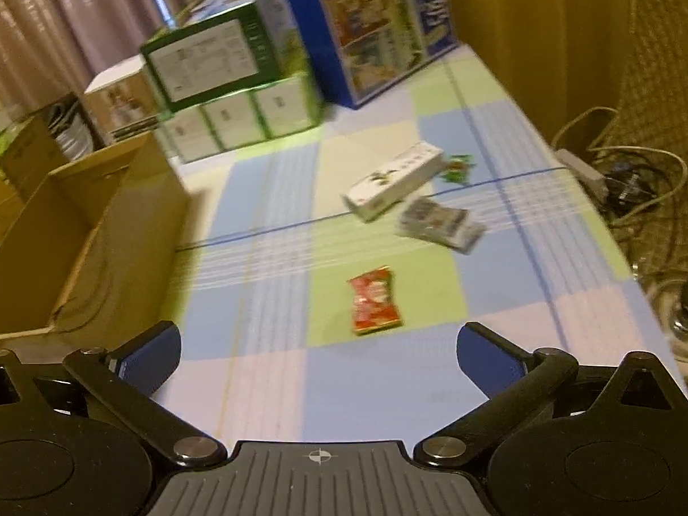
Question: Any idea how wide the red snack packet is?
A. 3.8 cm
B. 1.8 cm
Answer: A. 3.8 cm

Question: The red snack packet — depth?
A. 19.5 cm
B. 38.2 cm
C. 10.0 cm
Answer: B. 38.2 cm

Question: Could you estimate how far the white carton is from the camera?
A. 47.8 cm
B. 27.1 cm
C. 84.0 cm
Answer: A. 47.8 cm

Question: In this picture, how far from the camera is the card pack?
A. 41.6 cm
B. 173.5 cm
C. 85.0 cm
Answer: A. 41.6 cm

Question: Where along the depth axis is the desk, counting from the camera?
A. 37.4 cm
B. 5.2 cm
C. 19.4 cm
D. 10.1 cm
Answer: A. 37.4 cm

